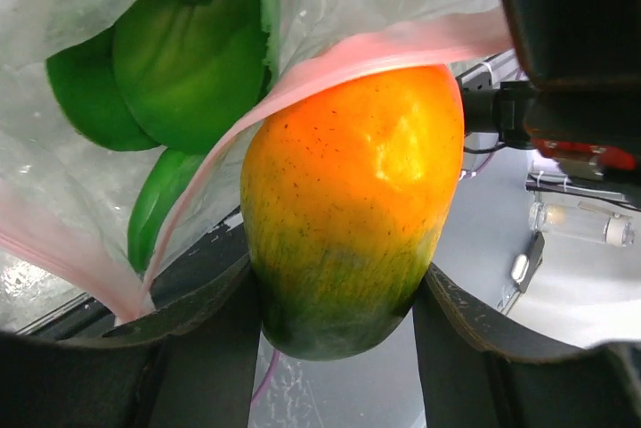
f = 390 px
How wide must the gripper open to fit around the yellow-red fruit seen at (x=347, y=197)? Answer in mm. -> Probably around 57 millimetres.
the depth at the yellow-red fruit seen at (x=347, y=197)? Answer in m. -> Around 0.090 metres.
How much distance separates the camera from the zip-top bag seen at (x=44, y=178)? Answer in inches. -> The camera is 9.6 inches from the zip-top bag seen at (x=44, y=178).
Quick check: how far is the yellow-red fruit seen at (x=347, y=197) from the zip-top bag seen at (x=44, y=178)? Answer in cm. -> Roughly 25.3 centimetres.
